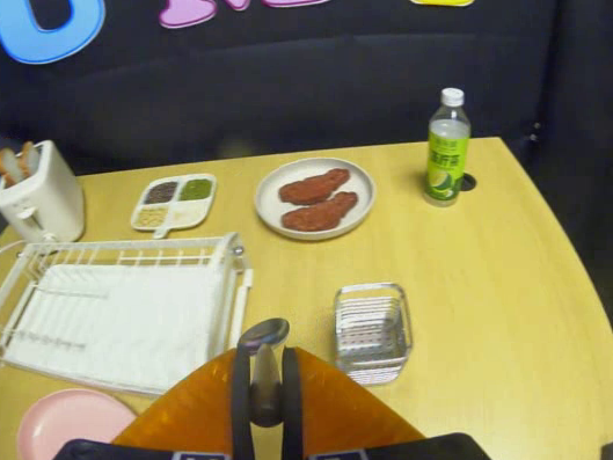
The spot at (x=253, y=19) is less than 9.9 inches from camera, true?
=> No
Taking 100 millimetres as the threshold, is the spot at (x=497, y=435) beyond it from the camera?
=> Yes
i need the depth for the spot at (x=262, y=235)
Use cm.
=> 60.7 centimetres
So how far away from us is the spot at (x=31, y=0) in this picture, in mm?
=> 480 millimetres
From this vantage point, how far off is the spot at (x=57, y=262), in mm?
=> 569 millimetres
